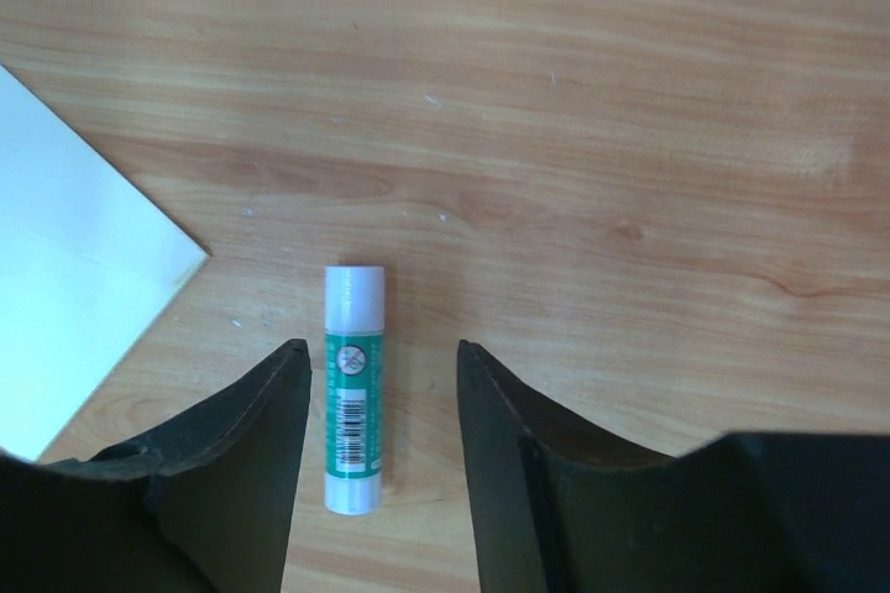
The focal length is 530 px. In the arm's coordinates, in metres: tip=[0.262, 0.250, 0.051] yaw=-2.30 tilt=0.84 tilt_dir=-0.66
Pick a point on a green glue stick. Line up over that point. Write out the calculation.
Green glue stick: pixel (354, 281)
Spot straight below the gripper: (369, 347)
Error right in the picture ≈ -0.005 m
Error up in the picture ≈ 0.020 m
Picture right, in the arm's axes = (cos(yaw), sin(yaw)) = (cos(-2.30), sin(-2.30)) = (-0.666, -0.746)
Picture up, in the arm's axes = (-sin(yaw), cos(yaw)) = (0.746, -0.666)
Move = error right * picture right + error up * picture up = -0.005 * (-0.666, -0.746) + 0.020 * (0.746, -0.666) = (0.018, -0.010) m
Goal = tip + move = (0.262, 0.250) + (0.018, -0.010) = (0.280, 0.240) m
Distance to move = sqrt(0.018^2 + (-0.010)^2) = 0.021 m
Lined up before the move (within 0.02 m)? 0.021 >= 0.02, so no
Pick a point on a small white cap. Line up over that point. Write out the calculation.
Small white cap: pixel (354, 494)
Spot straight below the gripper: (369, 347)
Error right in the picture ≈ -0.006 m
Error up in the picture ≈ -0.049 m
Picture right, in the arm's axes = (cos(yaw), sin(yaw)) = (cos(-2.30), sin(-2.30)) = (-0.666, -0.746)
Picture up, in the arm's axes = (-sin(yaw), cos(yaw)) = (0.746, -0.666)
Move = error right * picture right + error up * picture up = -0.006 * (-0.666, -0.746) + (-0.049) * (0.746, -0.666) = (-0.033, 0.037) m
Goal = tip + move = (0.262, 0.250) + (-0.033, 0.037) = (0.229, 0.287) m
Distance to move = sqrt((-0.033)^2 + 0.037^2) = 0.050 m
Lined up before the move (within 0.02 m)? 0.050 >= 0.02, so no
